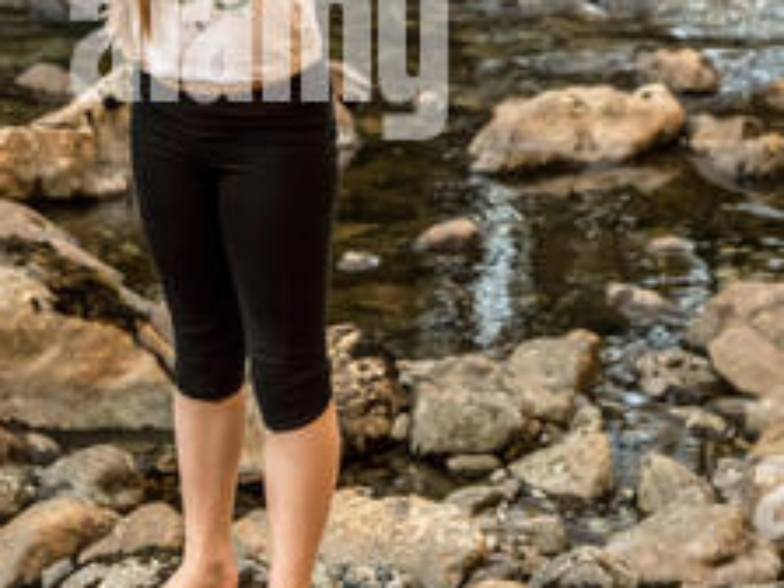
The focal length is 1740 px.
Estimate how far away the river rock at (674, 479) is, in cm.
380.1
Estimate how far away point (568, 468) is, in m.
3.898
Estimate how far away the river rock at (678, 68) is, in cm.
741.0
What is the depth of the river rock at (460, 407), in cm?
407.4
